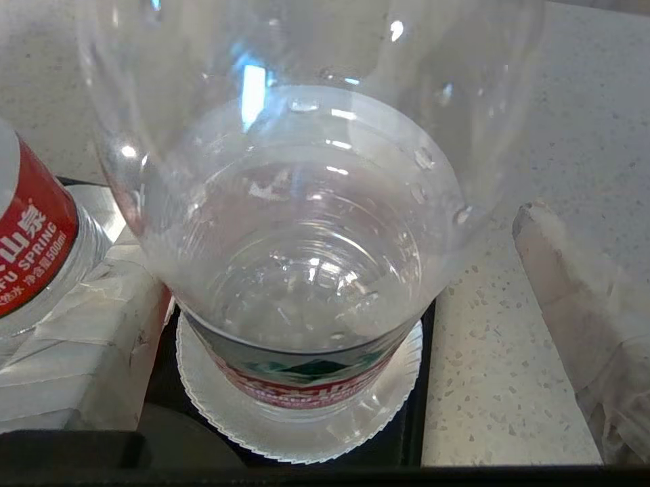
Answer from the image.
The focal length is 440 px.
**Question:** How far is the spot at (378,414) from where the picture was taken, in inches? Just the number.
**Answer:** 6.4

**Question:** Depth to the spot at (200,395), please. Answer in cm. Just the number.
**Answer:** 16.1

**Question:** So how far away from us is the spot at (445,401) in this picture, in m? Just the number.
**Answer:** 0.185

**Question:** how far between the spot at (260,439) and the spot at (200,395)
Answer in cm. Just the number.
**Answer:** 2.8

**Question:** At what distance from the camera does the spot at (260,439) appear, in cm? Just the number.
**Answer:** 15.4

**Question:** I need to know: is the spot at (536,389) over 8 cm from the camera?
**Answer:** Yep

